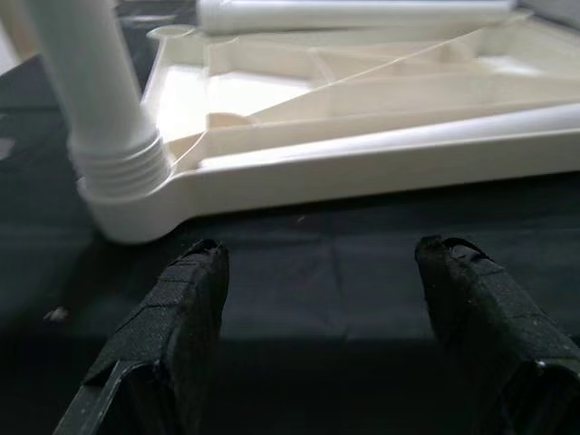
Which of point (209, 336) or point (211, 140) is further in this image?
point (211, 140)

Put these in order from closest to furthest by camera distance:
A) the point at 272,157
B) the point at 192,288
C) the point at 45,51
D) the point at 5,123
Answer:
the point at 192,288 → the point at 45,51 → the point at 272,157 → the point at 5,123

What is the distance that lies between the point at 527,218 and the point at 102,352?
8.70 inches

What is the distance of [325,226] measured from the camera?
0.674 ft

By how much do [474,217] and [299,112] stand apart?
13.4 cm

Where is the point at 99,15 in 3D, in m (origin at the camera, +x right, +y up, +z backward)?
(-0.074, 0.077, -0.140)

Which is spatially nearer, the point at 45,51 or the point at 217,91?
the point at 45,51

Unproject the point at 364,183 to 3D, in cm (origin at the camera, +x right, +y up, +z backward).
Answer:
(4.3, 1.8, -21.6)

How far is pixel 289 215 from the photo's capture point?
0.213 m

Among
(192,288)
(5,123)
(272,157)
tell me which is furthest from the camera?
(5,123)

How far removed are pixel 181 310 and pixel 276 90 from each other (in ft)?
0.932

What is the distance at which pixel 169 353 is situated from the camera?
0.201 ft

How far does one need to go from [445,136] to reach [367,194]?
0.183 feet

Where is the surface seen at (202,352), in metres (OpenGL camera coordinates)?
(-0.019, -0.029, -0.077)

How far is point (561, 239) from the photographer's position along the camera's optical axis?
19.4 cm

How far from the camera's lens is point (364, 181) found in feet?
0.706

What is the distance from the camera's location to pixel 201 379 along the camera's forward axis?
75mm

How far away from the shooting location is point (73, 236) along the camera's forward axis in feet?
0.650

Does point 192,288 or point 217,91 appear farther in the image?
point 217,91

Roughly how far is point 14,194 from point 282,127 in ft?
0.561

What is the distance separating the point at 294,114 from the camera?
0.259 metres

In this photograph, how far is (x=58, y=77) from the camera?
14.8 cm
